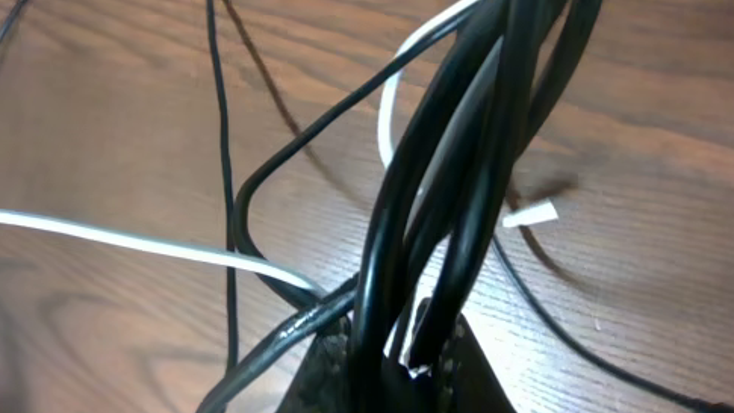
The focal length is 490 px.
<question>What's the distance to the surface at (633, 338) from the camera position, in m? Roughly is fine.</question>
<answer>Its depth is about 0.24 m.</answer>
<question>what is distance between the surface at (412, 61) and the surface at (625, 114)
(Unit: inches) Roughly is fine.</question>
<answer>roughly 4 in</answer>
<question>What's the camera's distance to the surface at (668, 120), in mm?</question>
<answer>About 221 mm.</answer>
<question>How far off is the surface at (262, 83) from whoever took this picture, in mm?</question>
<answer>Estimated at 309 mm.</answer>
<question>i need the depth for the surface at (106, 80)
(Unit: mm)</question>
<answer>Approximately 363 mm.</answer>
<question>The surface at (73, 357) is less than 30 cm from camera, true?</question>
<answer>no</answer>
